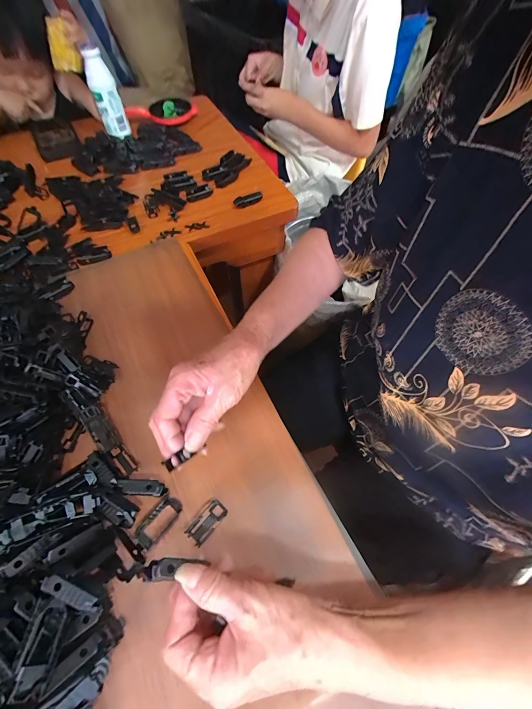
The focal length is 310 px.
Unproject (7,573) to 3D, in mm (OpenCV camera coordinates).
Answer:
(-203, 172, 241)

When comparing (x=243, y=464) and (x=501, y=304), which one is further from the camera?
(x=243, y=464)

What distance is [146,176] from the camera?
23.23 inches

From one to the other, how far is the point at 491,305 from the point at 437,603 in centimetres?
21.4

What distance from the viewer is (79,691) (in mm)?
223

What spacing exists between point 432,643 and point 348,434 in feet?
1.105

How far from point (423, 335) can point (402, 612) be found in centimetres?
20.7

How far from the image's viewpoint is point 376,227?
0.309m

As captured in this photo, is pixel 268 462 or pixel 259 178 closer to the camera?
pixel 268 462

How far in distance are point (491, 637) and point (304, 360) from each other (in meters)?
0.371

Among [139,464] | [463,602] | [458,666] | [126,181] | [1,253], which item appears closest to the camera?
[458,666]

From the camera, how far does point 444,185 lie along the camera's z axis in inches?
8.95

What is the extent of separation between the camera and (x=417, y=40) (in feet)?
4.530

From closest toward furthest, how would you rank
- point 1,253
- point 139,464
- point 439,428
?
point 439,428 < point 139,464 < point 1,253

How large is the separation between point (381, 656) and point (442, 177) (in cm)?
32.1

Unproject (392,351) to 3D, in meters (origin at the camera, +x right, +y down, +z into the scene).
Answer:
(0.126, -0.003, 0.306)

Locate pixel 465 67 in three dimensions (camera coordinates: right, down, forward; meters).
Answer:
(0.129, -0.185, 0.198)

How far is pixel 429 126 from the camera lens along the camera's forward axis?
0.226m

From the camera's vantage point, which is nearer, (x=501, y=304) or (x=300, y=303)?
(x=501, y=304)

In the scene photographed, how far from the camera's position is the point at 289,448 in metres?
0.339

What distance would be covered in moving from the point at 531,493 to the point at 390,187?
0.897 feet

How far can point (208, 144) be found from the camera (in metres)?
0.651

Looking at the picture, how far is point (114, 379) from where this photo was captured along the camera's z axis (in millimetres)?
373
